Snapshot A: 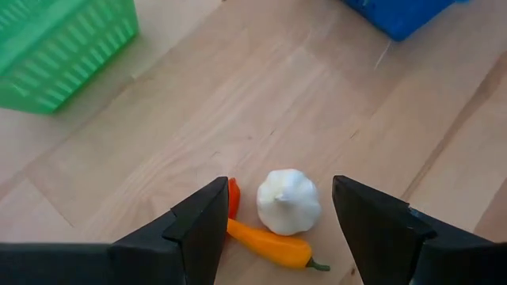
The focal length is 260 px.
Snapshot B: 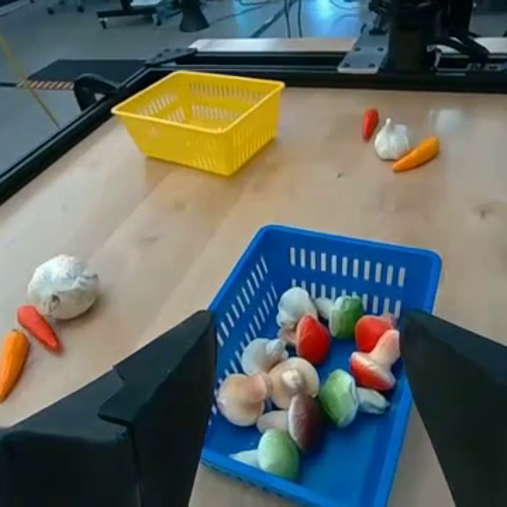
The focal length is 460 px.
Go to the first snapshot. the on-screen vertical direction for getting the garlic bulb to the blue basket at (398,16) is up
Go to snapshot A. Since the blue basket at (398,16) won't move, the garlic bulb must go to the right in the image to meet it.
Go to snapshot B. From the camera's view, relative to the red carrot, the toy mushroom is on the right.
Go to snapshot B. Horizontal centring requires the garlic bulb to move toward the right.
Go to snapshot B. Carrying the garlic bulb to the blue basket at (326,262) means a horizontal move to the right in the frame.
